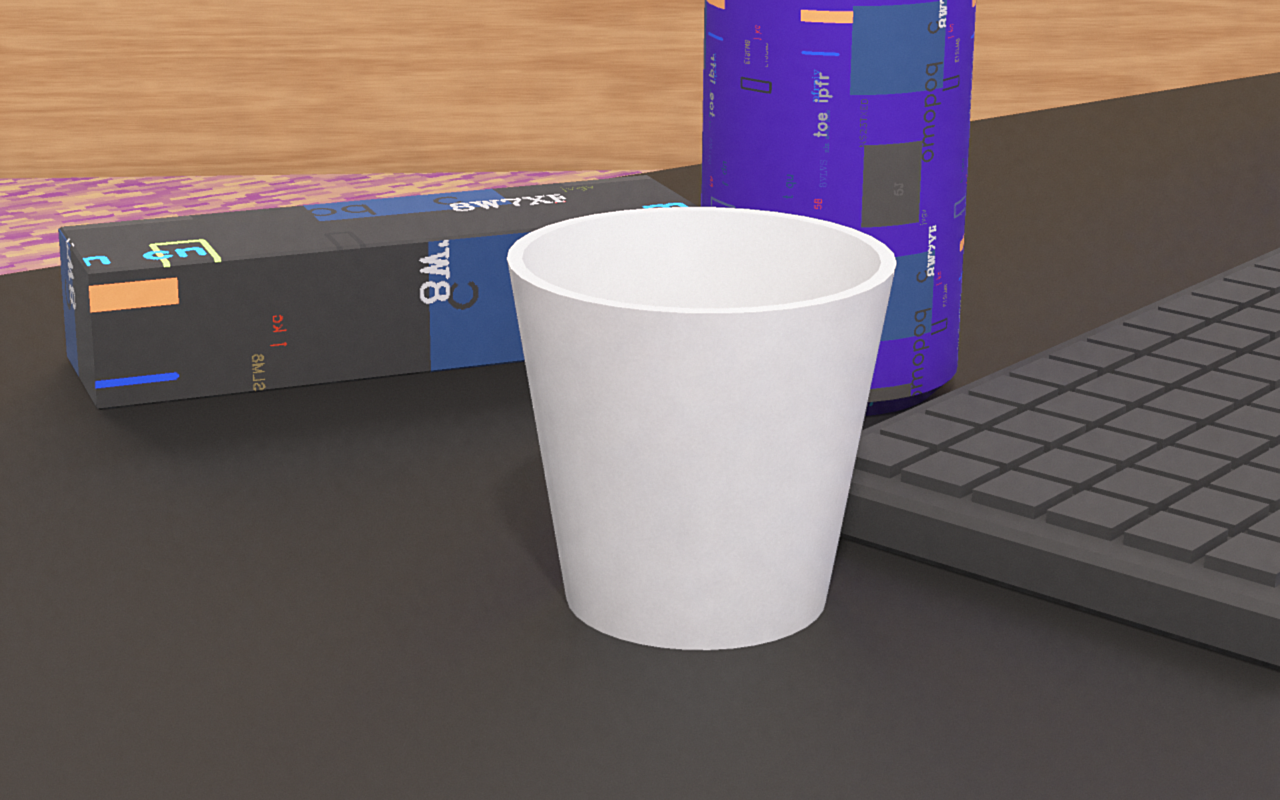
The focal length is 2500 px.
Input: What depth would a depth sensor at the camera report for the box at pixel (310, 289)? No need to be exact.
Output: 66 centimetres
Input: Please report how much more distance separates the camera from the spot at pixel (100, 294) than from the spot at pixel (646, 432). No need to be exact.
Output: 15 centimetres
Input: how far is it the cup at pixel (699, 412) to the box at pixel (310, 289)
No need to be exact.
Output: 20 centimetres
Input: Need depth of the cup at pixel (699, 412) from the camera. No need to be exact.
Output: 49 centimetres
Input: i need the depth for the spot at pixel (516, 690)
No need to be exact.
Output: 49 centimetres
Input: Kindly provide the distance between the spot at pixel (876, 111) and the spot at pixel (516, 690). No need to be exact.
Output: 20 centimetres
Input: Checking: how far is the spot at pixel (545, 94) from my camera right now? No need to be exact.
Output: 342 centimetres
